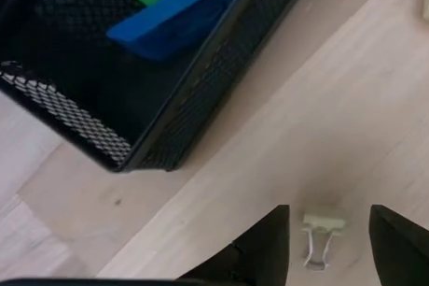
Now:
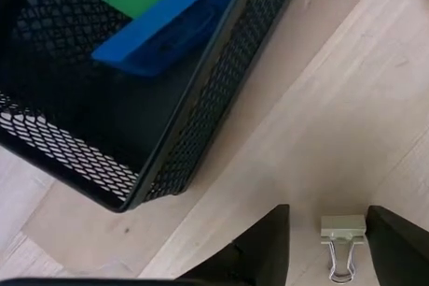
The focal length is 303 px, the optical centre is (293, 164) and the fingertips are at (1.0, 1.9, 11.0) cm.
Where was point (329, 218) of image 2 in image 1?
[313, 208]
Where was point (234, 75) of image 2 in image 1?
[235, 64]
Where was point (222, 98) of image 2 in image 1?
[221, 84]
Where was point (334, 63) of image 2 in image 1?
[328, 63]
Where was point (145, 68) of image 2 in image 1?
[152, 52]
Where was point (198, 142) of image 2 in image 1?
[194, 122]
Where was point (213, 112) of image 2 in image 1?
[210, 96]
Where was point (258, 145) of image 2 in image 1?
[252, 132]
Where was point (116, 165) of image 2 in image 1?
[115, 137]
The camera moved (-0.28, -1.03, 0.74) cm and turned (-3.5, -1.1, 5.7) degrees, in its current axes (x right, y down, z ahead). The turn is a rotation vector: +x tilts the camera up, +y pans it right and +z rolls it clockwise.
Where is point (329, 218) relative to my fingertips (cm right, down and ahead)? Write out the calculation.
Match in image 1: (313, 208)
Lens distortion: small
Without the rotation = (313, 208) rotated by (3.5, 1.1, -5.7) degrees = (322, 187)
Disparity in y = 187 - 218 = -31 px
Pixels from centre = 187 - 164 = 23 px
Depth = (focal length * move down - pixels from centre * move ahead) / disparity = (303 * (-1.03) - 23 * 0.74) / (-31) = (-312.09 - 17.02) / (-31) = -329.11 / (-31) = 10.6 cm
Right of the camera = (x - centre x) * depth / focal length = (329 - 293) * 10.6 / 303 = 1.3 cm
Down from the camera = (y - centre y) * depth / focal length = (218 - 164) * 10.6 / 303 = 1.9 cm
From the fingertips = (right, down, depth) - fingertips = (1.3, 1.9, 10.6) - (1.0, 1.9, 11.0) = (0.3, 0.0, -0.4) cm
Between the fingers? yes
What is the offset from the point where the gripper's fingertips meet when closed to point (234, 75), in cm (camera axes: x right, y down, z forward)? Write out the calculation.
Match in image 1: (235, 64)
Lens distortion: small
Without the rotation = (235, 64) rotated by (3.5, 1.1, -5.7) degrees = (229, 50)
Disparity in y = 50 - 75 = -25 px
Pixels from centre = 50 - 164 = -114 px
Depth = (focal length * move down - pixels from centre * move ahead) / disparity = (303 * (-1.03) - (-114) * 0.74) / (-25) = (-312.09 - (-84.36)) / (-25) = -227.73 / (-25) = 9.1 cm
Right of the camera = (x - centre x) * depth / focal length = (234 - 293) * 9.1 / 303 = -1.8 cm
Down from the camera = (y - centre y) * depth / focal length = (75 - 164) * 9.1 / 303 = -2.7 cm
From the fingertips = (right, down, depth) - fingertips = (-1.8, -2.7, 9.1) - (1.0, 1.9, 11.0) = (-2.8, -4.6, -1.9) cm
Between the fingers? no
